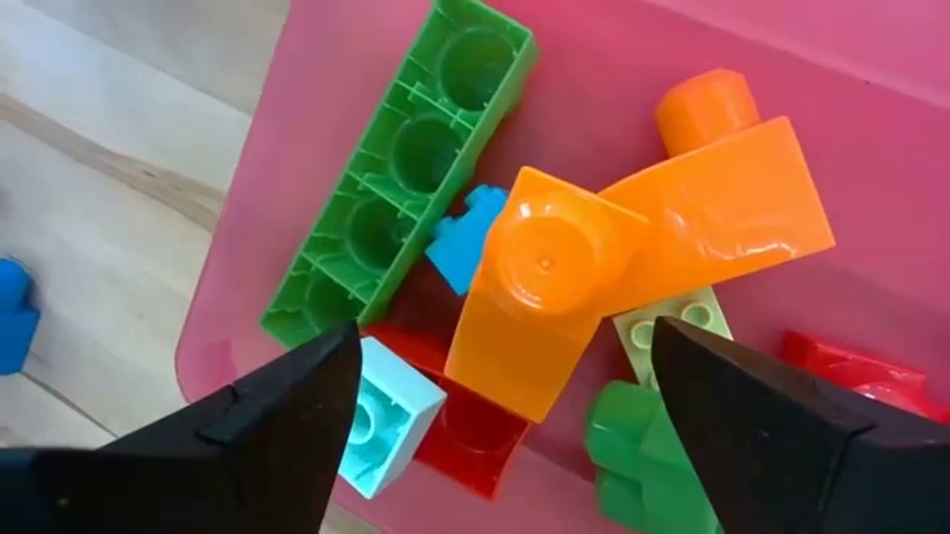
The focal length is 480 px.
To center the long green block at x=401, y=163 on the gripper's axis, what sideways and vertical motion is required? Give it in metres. Left by 0.034m; up by 0.031m
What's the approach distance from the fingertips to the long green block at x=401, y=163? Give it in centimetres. Around 6.7cm
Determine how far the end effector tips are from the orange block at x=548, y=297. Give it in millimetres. Around 22mm
